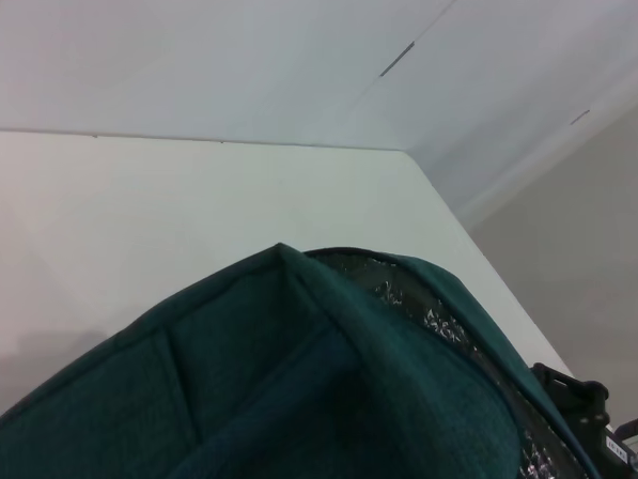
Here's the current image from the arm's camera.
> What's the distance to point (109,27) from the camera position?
Approx. 0.386 m
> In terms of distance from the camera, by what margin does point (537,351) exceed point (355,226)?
Approx. 0.127 m
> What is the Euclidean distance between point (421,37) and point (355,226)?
Approx. 0.190 m
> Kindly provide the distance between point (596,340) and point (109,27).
Approx. 1.612 m
